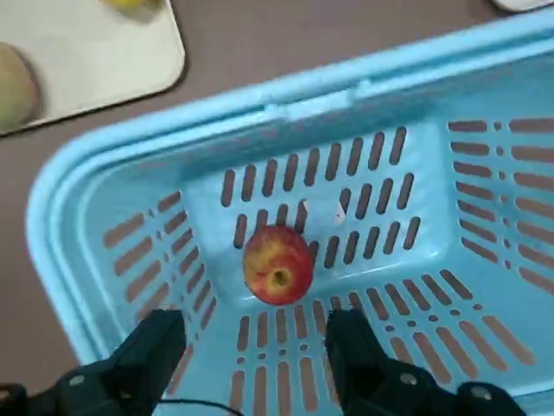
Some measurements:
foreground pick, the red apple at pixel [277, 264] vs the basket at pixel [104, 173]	the basket
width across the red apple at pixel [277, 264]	6.3 cm
